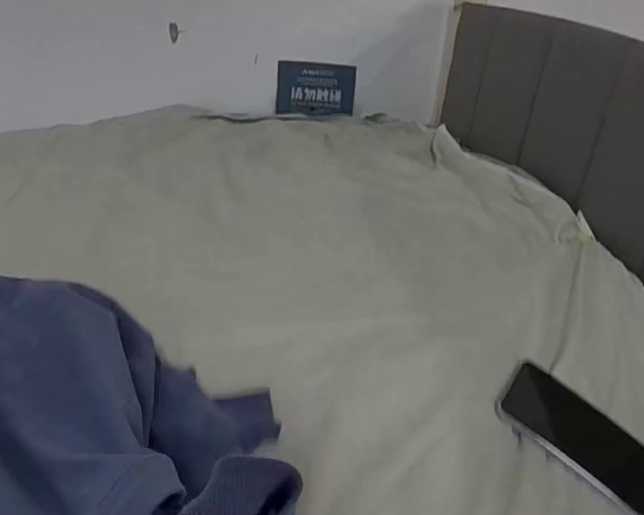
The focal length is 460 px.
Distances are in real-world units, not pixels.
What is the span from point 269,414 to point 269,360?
0.053 meters

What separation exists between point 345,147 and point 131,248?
450 mm

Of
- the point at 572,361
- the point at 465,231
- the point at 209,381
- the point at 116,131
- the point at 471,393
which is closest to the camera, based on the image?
the point at 209,381

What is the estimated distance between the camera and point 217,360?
31.9 centimetres

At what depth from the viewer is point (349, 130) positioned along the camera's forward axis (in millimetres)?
898

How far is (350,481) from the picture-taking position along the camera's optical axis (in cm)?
25.7

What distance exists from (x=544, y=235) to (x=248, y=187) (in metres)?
0.379

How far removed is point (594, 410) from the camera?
337 millimetres

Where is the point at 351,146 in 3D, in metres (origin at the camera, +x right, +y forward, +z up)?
(0.054, 0.786, 0.188)

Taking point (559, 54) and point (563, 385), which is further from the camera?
point (559, 54)

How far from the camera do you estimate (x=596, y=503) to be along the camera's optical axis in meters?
0.269

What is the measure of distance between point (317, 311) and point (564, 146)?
0.490 m

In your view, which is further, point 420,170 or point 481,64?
point 481,64

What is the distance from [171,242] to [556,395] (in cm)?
37.5

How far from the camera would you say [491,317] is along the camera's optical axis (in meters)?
0.408

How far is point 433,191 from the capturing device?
0.636 meters

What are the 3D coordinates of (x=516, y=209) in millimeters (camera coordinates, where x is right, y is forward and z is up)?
(272, 625, 74)

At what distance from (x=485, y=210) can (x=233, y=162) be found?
0.349m

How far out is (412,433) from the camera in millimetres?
294

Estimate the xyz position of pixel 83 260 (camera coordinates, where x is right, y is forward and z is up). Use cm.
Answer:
(-22.4, 40.2, 0.3)

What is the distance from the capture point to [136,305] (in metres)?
0.357

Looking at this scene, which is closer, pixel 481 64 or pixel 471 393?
pixel 471 393

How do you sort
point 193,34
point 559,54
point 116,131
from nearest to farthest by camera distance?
point 559,54
point 116,131
point 193,34
